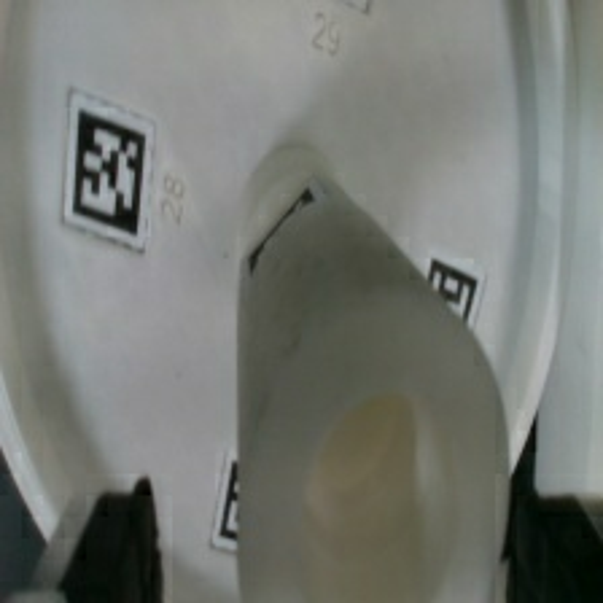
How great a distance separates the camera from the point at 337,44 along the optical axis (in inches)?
5.68

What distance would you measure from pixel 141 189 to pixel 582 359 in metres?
0.169

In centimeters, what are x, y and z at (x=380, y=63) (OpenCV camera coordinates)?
(2.6, -4.6, 14.8)

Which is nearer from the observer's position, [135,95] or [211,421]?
[135,95]

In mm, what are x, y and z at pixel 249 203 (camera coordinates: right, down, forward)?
(-20, -18, 147)

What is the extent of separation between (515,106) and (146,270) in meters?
0.138

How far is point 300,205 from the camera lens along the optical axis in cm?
10.6

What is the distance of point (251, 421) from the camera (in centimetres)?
6.7

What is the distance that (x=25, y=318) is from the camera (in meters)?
0.142

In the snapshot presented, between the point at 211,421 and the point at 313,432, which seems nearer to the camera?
the point at 313,432

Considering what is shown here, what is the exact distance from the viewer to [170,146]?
142 mm

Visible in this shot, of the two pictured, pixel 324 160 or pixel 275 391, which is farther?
pixel 324 160

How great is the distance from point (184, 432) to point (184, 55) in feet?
0.255

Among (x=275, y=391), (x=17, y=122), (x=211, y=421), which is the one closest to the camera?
(x=275, y=391)

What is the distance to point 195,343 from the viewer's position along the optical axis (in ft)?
0.514

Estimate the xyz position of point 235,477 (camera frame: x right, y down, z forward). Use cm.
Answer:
(-2.8, 4.1, 17.1)

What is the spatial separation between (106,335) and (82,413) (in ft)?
0.063

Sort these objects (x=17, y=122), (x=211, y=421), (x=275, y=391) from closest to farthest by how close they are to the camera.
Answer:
(x=275, y=391)
(x=17, y=122)
(x=211, y=421)

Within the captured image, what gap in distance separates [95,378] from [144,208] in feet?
0.131

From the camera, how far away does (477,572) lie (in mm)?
71

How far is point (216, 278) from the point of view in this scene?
0.502 ft

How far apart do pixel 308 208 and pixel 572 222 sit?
11.6cm

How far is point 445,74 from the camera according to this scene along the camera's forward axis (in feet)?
0.500
